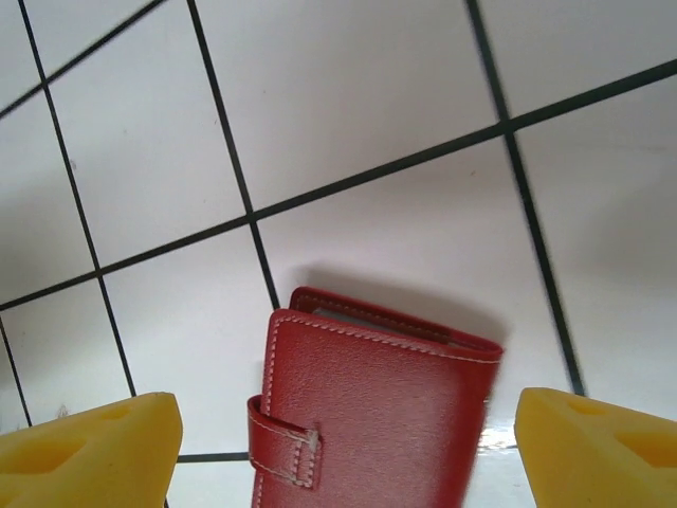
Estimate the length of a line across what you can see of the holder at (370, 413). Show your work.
Actual span ≈ 7.5 cm
Opposite edges: (261, 392), (476, 448)
Apparent span = sqrt((476 - 261)^2 + (448 - 392)^2) = 222 px
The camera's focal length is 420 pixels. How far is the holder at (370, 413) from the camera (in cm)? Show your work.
Distance from the camera = focal length * actual span / apparent span = 420 * 7.5 / 222 = 14.2 cm
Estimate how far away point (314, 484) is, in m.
0.15
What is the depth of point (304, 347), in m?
0.14
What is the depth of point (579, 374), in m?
0.13
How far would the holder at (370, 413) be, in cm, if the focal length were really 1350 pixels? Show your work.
Distance from the camera = focal length * actual span / apparent span = 1350 * 7.5 / 222 = 45.6 cm
